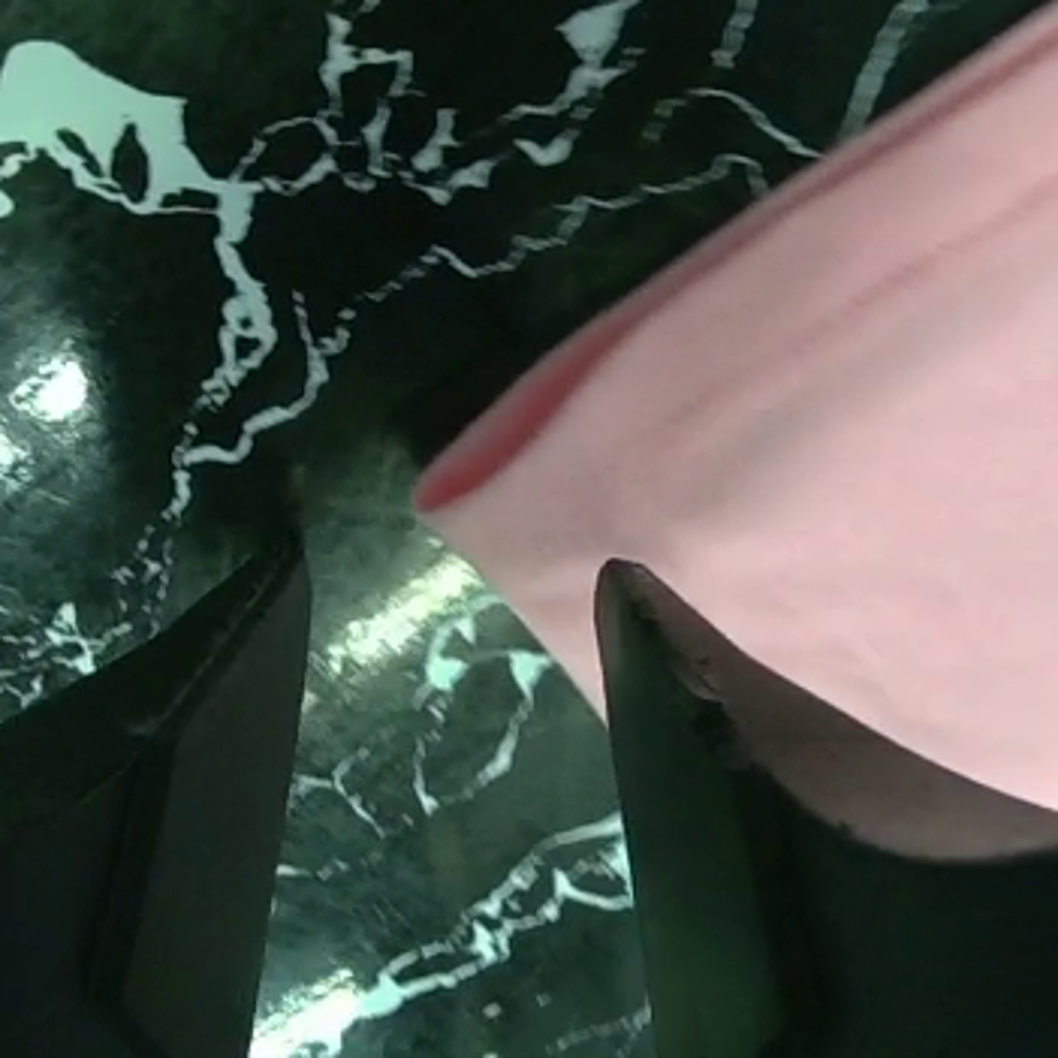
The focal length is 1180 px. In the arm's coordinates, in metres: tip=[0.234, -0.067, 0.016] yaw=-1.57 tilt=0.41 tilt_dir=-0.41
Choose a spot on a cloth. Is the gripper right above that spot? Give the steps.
Cloth: pixel (1020, 432)
Going straight down, the gripper lands at: (439, 555)
Offset right in the picture ≈ 0.080 m
Offset up in the picture ≈ 0.014 m
Picture right, in the arm's axes = (cos(yaw), sin(yaw)) = (cos(-1.57), sin(-1.57)) = (0.001, -1.000)
Picture up, in the arm's axes = (-sin(yaw), cos(yaw)) = (1.000, 0.001)
Move = offset right · picture right + offset up · picture up = 0.080 · (0.001, -1.000) + 0.014 · (1.000, 0.001) = (0.014, -0.080) m
New position = tip + move = (0.234, -0.067) + (0.014, -0.080) = (0.248, -0.147) m
Distance to move = √(0.014² + (-0.080)²) = 0.081 m
Lined up (within 0.02 m)? 0.081 ≥ 0.02, so no
